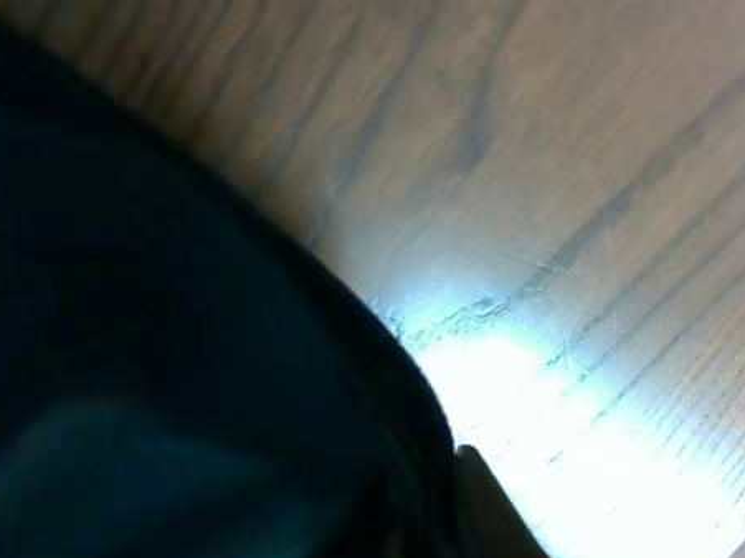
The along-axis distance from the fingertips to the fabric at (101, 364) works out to 32 mm.
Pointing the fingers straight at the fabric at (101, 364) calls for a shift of 74 mm to the left and 6 mm up.
